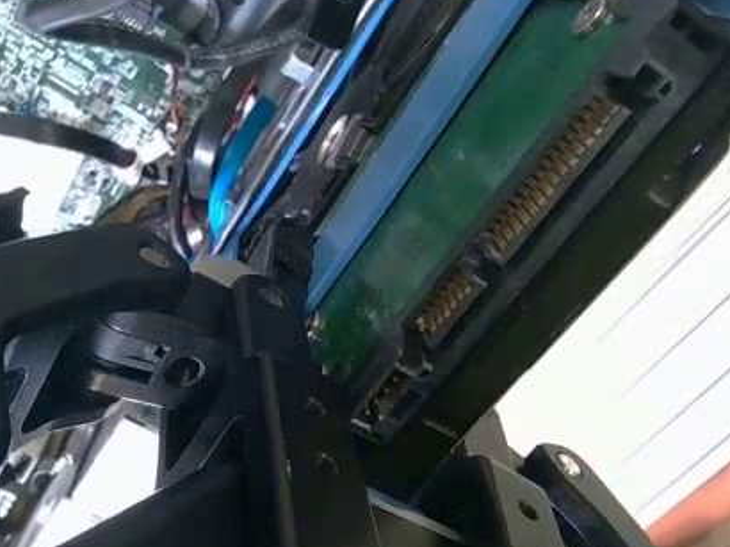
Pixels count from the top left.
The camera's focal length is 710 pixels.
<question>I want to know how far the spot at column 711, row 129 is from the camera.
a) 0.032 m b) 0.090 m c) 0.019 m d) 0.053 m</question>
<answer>b) 0.090 m</answer>
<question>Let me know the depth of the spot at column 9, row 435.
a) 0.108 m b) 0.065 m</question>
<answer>b) 0.065 m</answer>
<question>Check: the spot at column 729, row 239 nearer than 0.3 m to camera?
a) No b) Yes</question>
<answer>a) No</answer>
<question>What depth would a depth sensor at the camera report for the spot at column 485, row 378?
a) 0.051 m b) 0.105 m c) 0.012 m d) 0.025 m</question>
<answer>b) 0.105 m</answer>
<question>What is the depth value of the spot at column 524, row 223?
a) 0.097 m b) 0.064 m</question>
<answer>a) 0.097 m</answer>
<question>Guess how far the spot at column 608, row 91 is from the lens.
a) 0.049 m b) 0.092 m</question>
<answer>b) 0.092 m</answer>
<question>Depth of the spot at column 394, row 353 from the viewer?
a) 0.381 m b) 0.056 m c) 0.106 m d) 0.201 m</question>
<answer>c) 0.106 m</answer>
